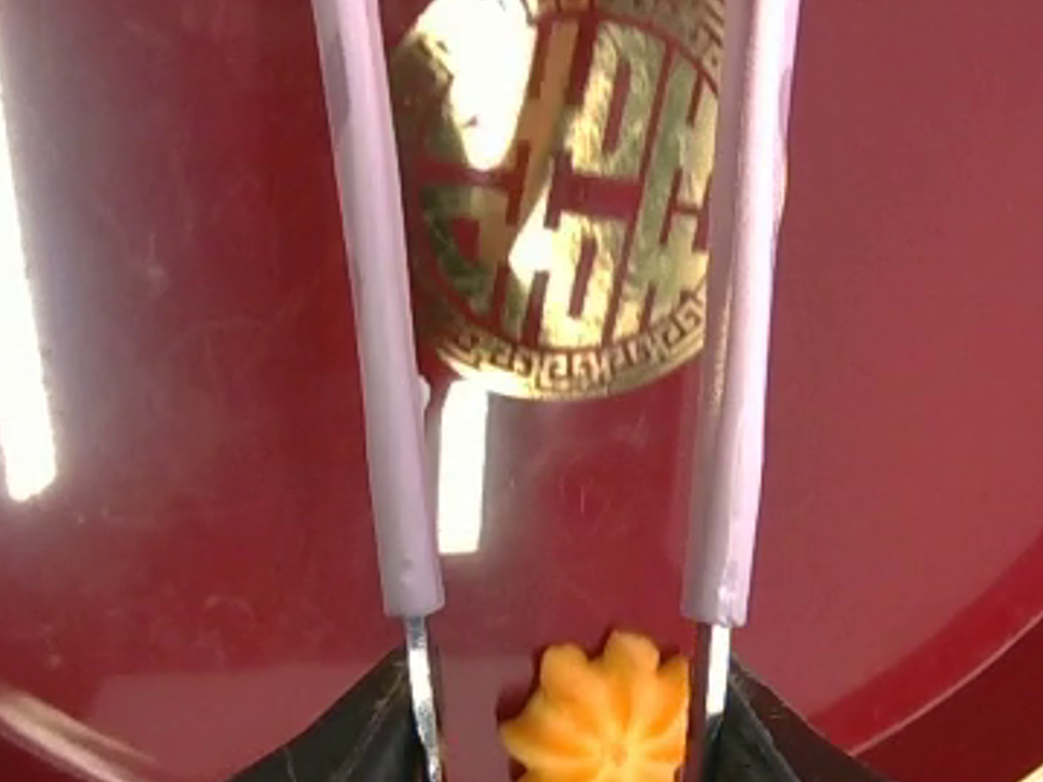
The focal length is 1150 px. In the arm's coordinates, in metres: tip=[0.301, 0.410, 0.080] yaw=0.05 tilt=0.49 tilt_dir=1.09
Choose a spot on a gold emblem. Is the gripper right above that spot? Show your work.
Gold emblem: at (556, 88)
Where the gripper would land: (477, 478)
Gap right in the image ≈ 0.014 m
Gap up in the image ≈ 0.065 m
Image right, in the arm's axes = (cos(yaw), sin(yaw)) = (cos(0.05), sin(0.05)) = (0.999, 0.050)
Image up, in the arm's axes = (-sin(yaw), cos(yaw)) = (-0.050, 0.999)
Move = gap right × image right + gap up × image up = 0.014 × (0.999, 0.050) + 0.065 × (-0.050, 0.999) = (0.011, 0.066) m
New position = tip + move = (0.301, 0.410) + (0.011, 0.066) = (0.312, 0.476) m
Distance to move = √(0.011² + 0.066²) = 0.067 m
Lined up (within 0.02 m)? 0.067 ≥ 0.02, so no
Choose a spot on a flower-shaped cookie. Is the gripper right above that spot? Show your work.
Flower-shaped cookie: at (599, 736)
Where the gripper would land: (477, 478)
Gap right in the image ≈ 0.020 m
Gap up in the image ≈ -0.053 m
Image right, in the arm's axes = (cos(yaw), sin(yaw)) = (cos(0.05), sin(0.05)) = (0.999, 0.050)
Image up, in the arm's axes = (-sin(yaw), cos(yaw)) = (-0.050, 0.999)
Move = gap right × image right + gap up × image up = 0.020 × (0.999, 0.050) + (-0.053) × (-0.050, 0.999) = (0.023, -0.052) m
New position = tip + move = (0.301, 0.410) + (0.023, -0.052) = (0.324, 0.358) m
Distance to move = √(0.023² + (-0.052)²) = 0.057 m
Lined up (within 0.02 m)? 0.057 ≥ 0.02, so no
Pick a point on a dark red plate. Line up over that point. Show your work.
Dark red plate: at (1, 524)
Where the gripper would land: (477, 478)
Gap right in the image ≈ -0.079 m
Gap up in the image ≈ -0.001 m
Image right, in the arm's axes = (cos(yaw), sin(yaw)) = (cos(0.05), sin(0.05)) = (0.999, 0.050)
Image up, in the arm's axes = (-sin(yaw), cos(yaw)) = (-0.050, 0.999)
Move = gap right × image right + gap up × image up = -0.079 × (0.999, 0.050) + (-0.001) × (-0.050, 0.999) = (-0.079, -0.005) m
New position = tip + move = (0.301, 0.410) + (-0.079, -0.005) = (0.222, 0.405) m
Distance to move = √((-0.079)² + (-0.005)²) = 0.079 m
Already lined up (within 0.02 m)? 0.079 ≥ 0.02, so no
